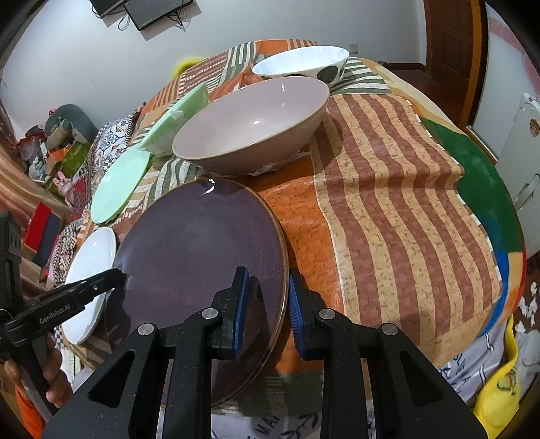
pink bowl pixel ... (256,124)
